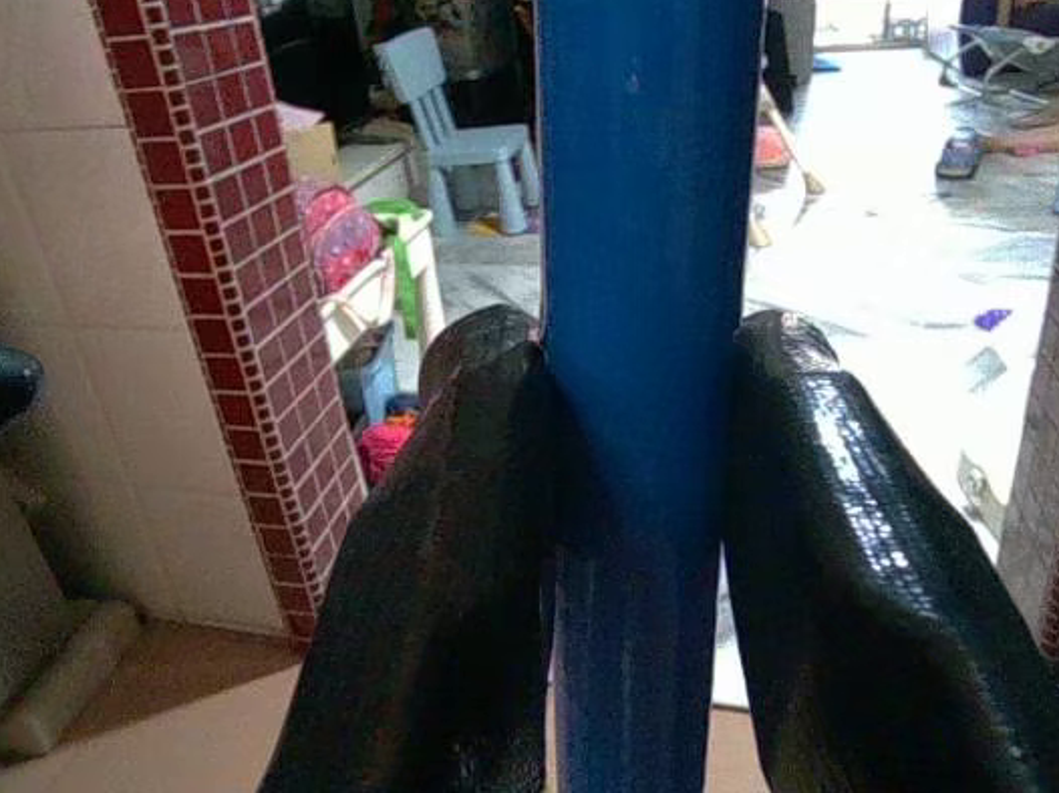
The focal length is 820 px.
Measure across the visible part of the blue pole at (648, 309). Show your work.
Actual size ≈ 1.9 cm
Endpoints: (546, 309), (739, 309)
Size in pixels = 739 − 546 = 193 px
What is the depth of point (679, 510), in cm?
8.6
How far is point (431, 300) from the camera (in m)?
1.490
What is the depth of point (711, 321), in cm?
8.0
